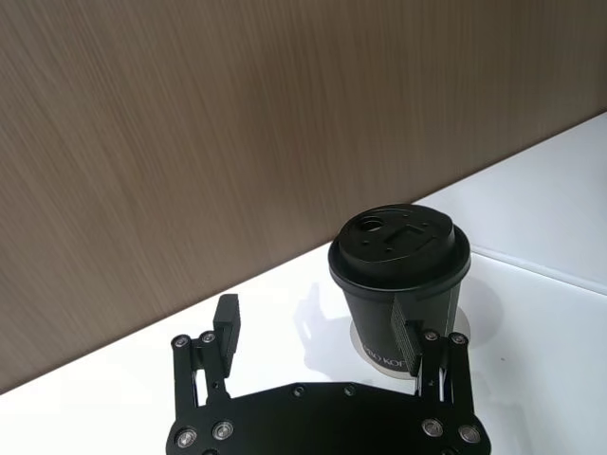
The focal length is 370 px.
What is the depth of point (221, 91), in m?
0.325
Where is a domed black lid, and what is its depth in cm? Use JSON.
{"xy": [403, 246], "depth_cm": 21.0}
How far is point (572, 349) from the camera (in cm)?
25.0
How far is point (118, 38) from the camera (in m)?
0.277
